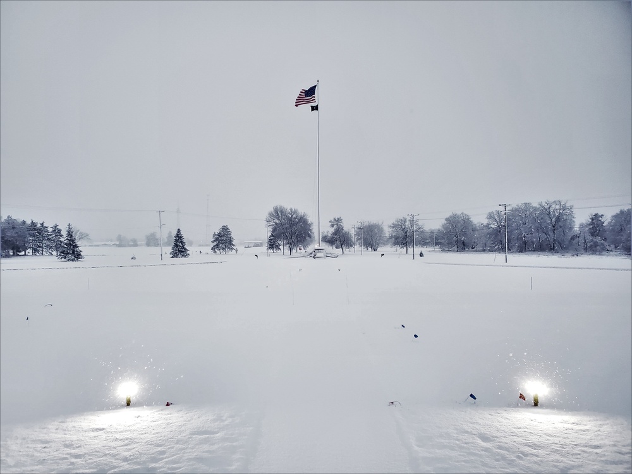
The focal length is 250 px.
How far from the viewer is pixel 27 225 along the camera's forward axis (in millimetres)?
6867

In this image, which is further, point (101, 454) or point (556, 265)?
point (556, 265)

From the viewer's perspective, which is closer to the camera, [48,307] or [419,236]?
[48,307]

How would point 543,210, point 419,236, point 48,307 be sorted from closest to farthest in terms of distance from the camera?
1. point 48,307
2. point 543,210
3. point 419,236

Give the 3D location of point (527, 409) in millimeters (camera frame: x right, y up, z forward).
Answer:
(3554, -2896, 4246)

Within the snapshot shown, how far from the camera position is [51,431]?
3.52 m

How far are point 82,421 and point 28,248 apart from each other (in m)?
6.29

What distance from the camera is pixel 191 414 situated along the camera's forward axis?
412 centimetres

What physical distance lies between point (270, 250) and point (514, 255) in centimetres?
2604

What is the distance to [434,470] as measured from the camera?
2.96 metres

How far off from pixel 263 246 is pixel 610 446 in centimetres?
3371

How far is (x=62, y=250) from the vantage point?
878 centimetres

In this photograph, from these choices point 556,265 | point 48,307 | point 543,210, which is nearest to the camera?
point 48,307

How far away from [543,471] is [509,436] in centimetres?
49

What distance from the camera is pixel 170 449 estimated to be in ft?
10.8

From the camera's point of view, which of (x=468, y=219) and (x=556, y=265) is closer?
(x=556, y=265)

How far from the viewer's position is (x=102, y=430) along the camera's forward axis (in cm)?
363

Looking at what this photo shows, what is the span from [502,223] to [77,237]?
23.9 metres

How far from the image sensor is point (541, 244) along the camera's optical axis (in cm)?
1280

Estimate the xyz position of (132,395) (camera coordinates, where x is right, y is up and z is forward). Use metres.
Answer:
(-3.35, -2.90, 4.61)

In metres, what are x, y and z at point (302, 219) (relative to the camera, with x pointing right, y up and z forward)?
(-1.72, 2.20, 31.91)

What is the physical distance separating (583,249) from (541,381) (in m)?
6.09

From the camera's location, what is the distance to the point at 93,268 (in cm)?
987
